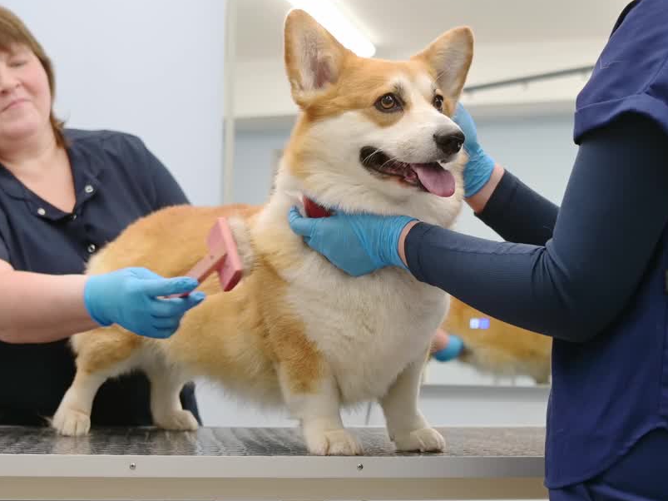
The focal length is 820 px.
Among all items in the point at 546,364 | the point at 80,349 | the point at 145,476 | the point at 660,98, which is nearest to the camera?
the point at 660,98

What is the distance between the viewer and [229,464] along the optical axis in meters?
1.07

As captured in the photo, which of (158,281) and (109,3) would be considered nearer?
(158,281)

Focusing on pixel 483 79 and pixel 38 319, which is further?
pixel 483 79

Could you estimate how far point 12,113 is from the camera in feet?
5.04

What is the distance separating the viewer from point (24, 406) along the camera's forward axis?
4.91 feet

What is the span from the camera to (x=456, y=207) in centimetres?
127

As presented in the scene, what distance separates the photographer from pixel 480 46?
8.64 feet

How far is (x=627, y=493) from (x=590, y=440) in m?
0.06

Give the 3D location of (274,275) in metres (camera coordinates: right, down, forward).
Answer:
(-0.09, 0.04, 1.22)

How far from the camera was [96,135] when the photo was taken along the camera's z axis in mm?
1726

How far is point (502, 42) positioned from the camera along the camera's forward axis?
8.62 feet

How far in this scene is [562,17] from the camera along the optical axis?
261 cm

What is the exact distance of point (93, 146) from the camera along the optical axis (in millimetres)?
1684

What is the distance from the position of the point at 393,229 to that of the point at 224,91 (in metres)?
1.81

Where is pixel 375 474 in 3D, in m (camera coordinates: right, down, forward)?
(0.05, 0.29, 1.09)

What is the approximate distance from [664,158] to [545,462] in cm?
39

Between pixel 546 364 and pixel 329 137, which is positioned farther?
pixel 546 364

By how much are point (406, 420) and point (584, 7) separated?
5.97ft

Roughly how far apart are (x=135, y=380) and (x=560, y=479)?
3.04 feet

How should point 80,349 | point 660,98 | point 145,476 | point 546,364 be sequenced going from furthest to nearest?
point 546,364 → point 80,349 → point 145,476 → point 660,98

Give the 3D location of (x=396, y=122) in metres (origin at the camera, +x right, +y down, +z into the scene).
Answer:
(0.09, -0.19, 1.20)

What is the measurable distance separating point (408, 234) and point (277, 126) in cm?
166
